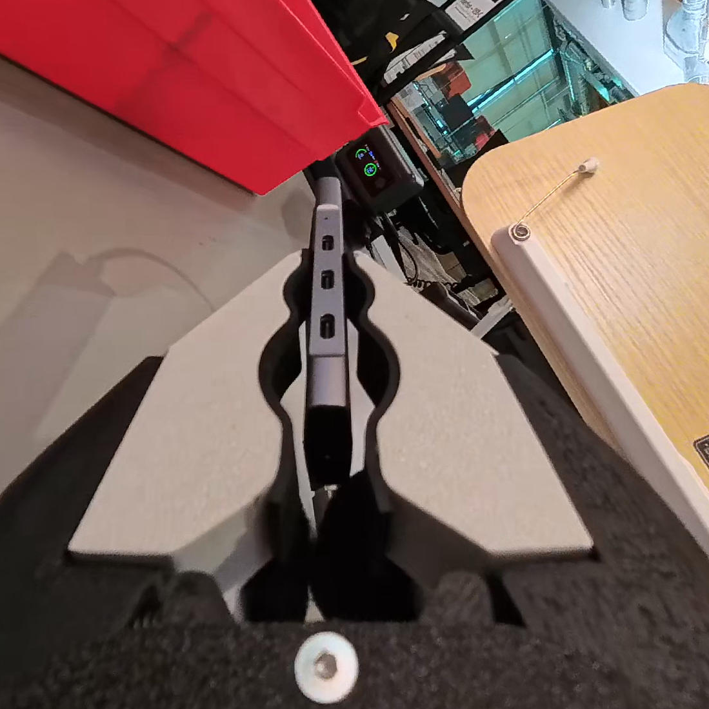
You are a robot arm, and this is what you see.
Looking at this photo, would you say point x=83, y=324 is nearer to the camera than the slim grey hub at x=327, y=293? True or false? false
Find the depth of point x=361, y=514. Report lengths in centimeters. approximately 11.0 cm
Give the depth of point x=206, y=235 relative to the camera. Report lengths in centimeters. approximately 27.5 cm
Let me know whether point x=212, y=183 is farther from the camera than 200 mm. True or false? true
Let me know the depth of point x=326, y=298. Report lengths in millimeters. approximately 115 mm
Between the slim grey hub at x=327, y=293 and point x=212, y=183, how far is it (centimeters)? approximately 23.4 cm
